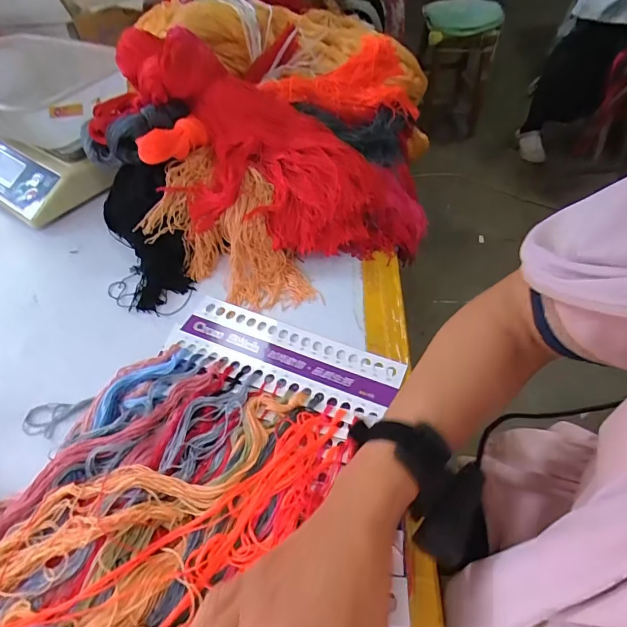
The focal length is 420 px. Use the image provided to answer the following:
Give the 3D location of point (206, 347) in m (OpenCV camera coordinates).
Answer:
(-0.115, 0.037, 0.451)

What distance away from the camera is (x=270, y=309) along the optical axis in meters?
0.484

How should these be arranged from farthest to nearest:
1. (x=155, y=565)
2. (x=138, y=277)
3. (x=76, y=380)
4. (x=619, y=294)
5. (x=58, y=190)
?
(x=58, y=190)
(x=138, y=277)
(x=76, y=380)
(x=155, y=565)
(x=619, y=294)

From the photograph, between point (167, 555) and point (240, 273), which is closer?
point (167, 555)

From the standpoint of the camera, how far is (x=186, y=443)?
0.367 metres

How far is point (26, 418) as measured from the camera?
1.348 feet

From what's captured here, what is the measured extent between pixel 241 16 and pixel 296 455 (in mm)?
709

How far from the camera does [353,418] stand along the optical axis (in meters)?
0.387

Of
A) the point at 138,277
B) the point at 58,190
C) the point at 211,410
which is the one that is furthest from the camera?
the point at 58,190

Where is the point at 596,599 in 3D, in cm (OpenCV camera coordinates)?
(12.2, 12.3, 18.1)

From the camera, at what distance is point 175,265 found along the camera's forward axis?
20.44 inches

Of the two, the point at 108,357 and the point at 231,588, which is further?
the point at 108,357

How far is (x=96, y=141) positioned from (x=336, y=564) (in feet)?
1.979

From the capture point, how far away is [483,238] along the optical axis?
4.940ft

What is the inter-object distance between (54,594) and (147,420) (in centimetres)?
13.5

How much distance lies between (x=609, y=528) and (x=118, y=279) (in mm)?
528

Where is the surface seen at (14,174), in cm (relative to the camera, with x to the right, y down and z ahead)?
(-45.8, -21.3, 64.6)

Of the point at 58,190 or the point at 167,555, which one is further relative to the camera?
the point at 58,190

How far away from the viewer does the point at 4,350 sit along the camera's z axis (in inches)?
18.43

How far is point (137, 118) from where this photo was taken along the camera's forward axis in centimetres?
54.6

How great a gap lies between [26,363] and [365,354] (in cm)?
36.6

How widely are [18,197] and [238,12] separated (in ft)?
1.502

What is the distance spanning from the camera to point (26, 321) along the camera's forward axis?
49.4 cm
